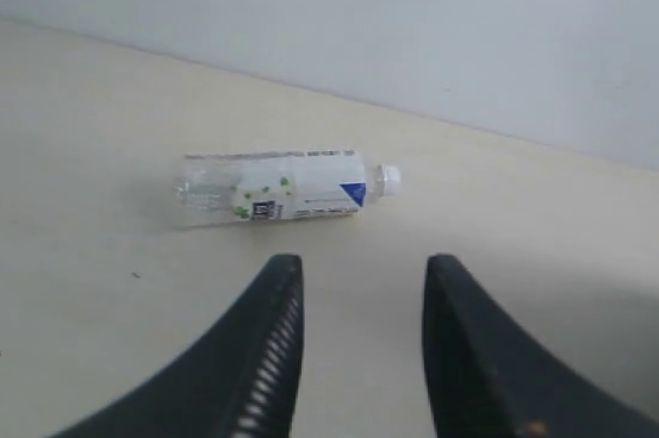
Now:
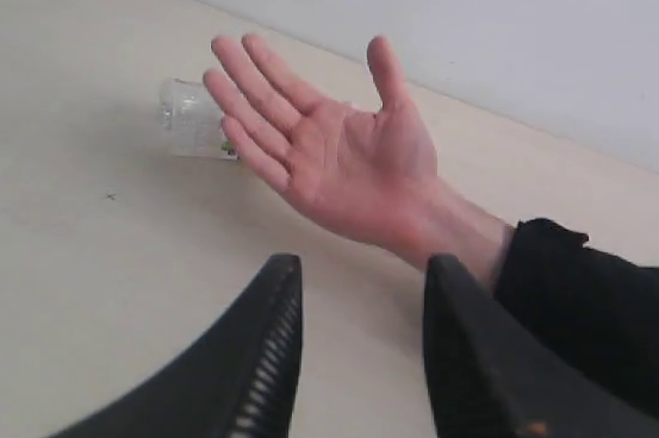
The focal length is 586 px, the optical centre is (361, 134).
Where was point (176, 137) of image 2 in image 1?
[190, 210]
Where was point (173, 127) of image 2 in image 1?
[185, 202]
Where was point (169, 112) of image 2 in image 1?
[183, 187]
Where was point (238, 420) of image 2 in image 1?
on the gripper
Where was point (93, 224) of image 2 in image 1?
[122, 307]
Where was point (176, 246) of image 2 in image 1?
[202, 318]
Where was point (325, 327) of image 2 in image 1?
[350, 380]
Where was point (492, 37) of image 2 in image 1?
[481, 63]
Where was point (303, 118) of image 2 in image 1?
moved
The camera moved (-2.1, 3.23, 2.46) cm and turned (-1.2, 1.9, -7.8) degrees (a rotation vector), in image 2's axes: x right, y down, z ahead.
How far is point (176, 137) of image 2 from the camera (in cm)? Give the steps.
Same point in image 1: (190, 210)
Lens distortion: small
Without the rotation = (190, 210) rotated by (1.2, -1.9, 7.8) degrees = (161, 173)
Disparity in y = 173 - 137 = 36 px
Pixels from centre = 173 - 134 = 39 px
Depth = (focal length × move down - pixels from centre × move ahead) / disparity = (586 × 3.23 - 39 × 2.46) / 36 = (1892.78 - 95.94) / 36 = 1796.84 / 36 = 49.9 cm
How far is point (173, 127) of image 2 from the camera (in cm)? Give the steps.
Same point in image 1: (185, 202)
Lens distortion: small
Without the rotation = (185, 202) rotated by (1.2, -1.9, 7.8) degrees = (157, 164)
Disparity in y = 164 - 127 = 37 px
Pixels from centre = 164 - 134 = 30 px
Depth = (focal length × move down - pixels from centre × move ahead) / disparity = (586 × 3.23 - 30 × 2.46) / 37 = (1892.78 - 73.8) / 37 = 1818.98 / 37 = 49.2 cm
